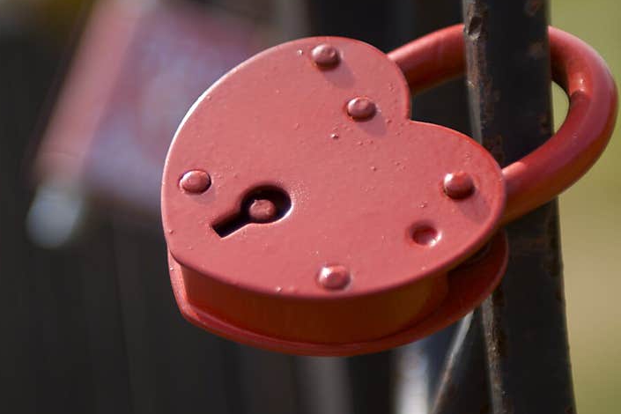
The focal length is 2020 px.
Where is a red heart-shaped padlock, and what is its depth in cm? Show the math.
Position in the image: (325, 203)
Endpoints: (166, 175), (502, 239)
Apparent size = sqrt((502 - 166)^2 + (239 - 175)^2) = 342 px
True size ≈ 5.2 cm
Depth = focal length * true size / apparent size = 2020 * 5.2 / 342 = 30.7 cm
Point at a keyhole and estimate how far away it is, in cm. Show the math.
Position in the image: (255, 210)
Endpoints: (215, 230), (287, 194)
Apparent size = sqrt((287 - 215)^2 + (230 - 194)^2) = 80 px
True size ≈ 1.2 cm
Depth = focal length * true size / apparent size = 2020 * 1.2 / 80 = 30.3 cm
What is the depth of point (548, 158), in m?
0.298
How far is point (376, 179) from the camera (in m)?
0.307
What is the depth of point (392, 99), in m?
0.311
